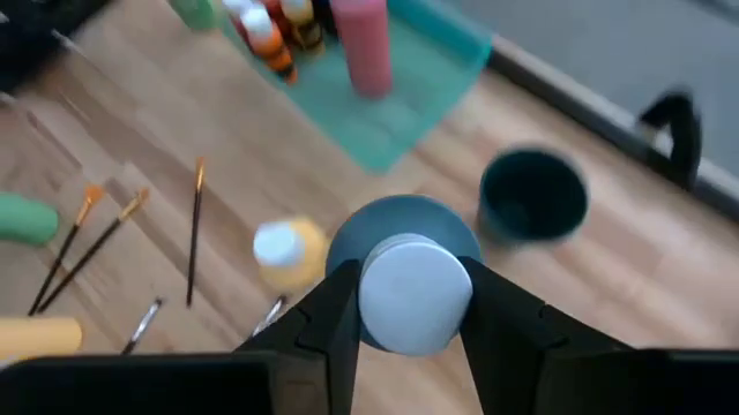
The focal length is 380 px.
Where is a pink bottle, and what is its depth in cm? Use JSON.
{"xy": [352, 22], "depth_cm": 32.8}
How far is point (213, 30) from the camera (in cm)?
49.8
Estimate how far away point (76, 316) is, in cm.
40.4
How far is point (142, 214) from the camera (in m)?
0.43
